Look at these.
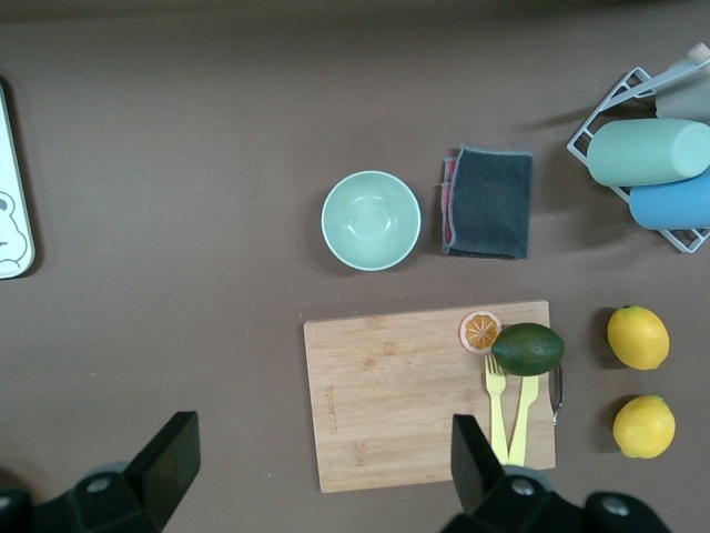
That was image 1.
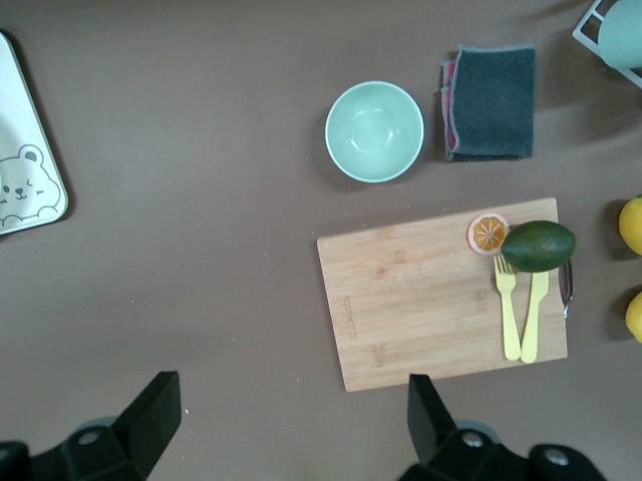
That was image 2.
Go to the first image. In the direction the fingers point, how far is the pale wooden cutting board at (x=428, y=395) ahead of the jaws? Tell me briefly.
Something like 40.0 centimetres.
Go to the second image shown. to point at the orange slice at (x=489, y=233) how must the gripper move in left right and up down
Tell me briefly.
Just 24.0 centimetres to the right and 2.9 centimetres up.
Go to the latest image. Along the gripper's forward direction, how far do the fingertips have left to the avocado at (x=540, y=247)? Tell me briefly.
31.3 centimetres forward.
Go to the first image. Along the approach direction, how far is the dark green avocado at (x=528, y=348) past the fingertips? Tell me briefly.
34.8 centimetres more.
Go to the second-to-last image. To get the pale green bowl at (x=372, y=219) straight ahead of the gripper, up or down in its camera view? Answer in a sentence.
It's up.
